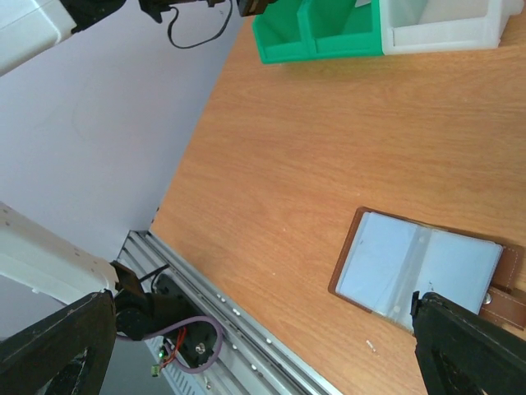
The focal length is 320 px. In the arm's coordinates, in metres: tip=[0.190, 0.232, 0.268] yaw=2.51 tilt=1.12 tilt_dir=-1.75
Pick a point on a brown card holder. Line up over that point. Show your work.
Brown card holder: at (506, 308)
Where the gripper would land: (471, 346)
Offset right in the image: about 0.033 m
Offset up in the image: about 0.026 m
Image right, in the arm's axes = (cos(yaw), sin(yaw)) = (cos(2.51), sin(2.51)) = (-0.807, 0.590)
Image up, in the arm's axes = (-sin(yaw), cos(yaw)) = (-0.590, -0.807)
Move = offset right * image right + offset up * image up = 0.033 * (-0.807, 0.590) + 0.026 * (-0.590, -0.807) = (-0.042, -0.002) m
New position = tip + move = (0.190, 0.232) + (-0.042, -0.002) = (0.148, 0.230) m
Distance to move = sqrt((-0.042)^2 + (-0.002)^2) = 0.042 m
Lined up before the move (within 0.02 m)? 0.042 >= 0.02, so no
